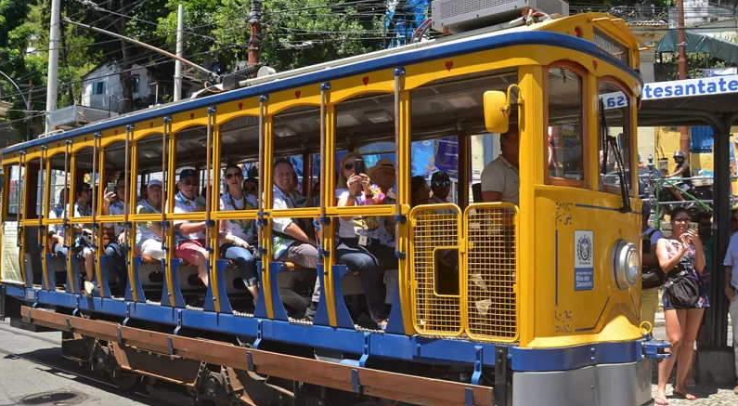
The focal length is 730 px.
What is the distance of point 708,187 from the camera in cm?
1349

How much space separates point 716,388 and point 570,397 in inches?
175

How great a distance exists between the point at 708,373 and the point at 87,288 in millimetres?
7139

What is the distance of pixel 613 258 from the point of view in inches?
197

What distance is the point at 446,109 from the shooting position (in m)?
6.45

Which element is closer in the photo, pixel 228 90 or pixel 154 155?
pixel 228 90

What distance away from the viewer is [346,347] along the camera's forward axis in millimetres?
5493

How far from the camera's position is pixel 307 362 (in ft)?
18.6

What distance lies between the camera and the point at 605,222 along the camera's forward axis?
197 inches

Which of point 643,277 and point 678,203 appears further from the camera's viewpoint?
point 678,203

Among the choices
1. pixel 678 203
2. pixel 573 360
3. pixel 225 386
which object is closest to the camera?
pixel 573 360

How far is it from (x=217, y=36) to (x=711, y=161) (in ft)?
49.1

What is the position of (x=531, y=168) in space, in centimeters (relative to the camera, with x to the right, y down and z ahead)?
(101, -21, 454)

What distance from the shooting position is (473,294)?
185 inches

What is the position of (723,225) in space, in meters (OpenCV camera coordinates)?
(4.00, 0.25, 8.26)

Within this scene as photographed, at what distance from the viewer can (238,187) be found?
703 centimetres

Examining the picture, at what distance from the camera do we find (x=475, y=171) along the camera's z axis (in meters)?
8.47

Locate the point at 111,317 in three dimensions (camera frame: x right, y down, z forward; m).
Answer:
(-3.05, 1.35, 8.69)

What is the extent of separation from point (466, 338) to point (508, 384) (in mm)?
396

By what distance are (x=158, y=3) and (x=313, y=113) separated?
23.5m

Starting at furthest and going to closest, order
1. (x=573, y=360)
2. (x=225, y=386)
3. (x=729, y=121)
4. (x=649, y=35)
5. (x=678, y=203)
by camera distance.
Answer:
(x=649, y=35) → (x=678, y=203) → (x=729, y=121) → (x=225, y=386) → (x=573, y=360)

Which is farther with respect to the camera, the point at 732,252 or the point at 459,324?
the point at 732,252

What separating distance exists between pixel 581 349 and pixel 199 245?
153 inches
